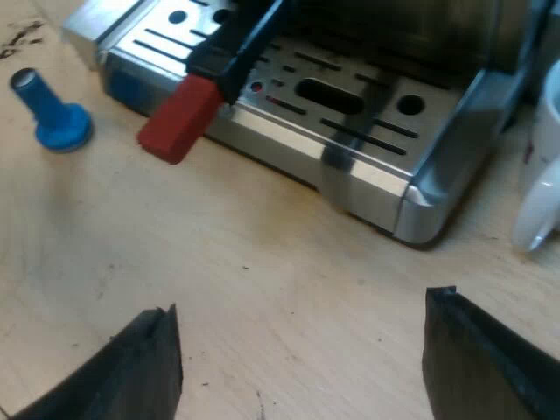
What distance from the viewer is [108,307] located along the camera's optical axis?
0.393 meters

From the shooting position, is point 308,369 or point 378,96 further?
point 378,96

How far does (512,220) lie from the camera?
0.375 metres

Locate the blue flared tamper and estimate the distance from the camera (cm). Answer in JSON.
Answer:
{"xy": [52, 114], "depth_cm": 45.8}

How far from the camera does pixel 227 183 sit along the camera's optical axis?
1.420 feet

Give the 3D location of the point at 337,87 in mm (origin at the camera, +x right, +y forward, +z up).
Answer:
(36, 390, 96)

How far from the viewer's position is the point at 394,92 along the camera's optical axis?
1.240ft

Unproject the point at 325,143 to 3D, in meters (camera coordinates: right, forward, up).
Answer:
(0.025, 0.367, 0.053)

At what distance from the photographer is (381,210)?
361mm

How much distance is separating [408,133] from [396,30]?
0.096 m

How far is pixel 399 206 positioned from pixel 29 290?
0.934 ft

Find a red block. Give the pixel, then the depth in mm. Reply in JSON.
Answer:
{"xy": [179, 119], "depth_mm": 269}

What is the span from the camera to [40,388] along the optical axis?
0.370m

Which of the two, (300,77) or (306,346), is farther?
(300,77)

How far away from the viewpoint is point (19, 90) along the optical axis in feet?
1.414

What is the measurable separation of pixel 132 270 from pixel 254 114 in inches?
5.88

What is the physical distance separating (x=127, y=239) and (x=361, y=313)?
192 millimetres

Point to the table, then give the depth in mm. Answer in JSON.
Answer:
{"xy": [262, 262], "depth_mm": 391}

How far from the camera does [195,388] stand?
13.88 inches
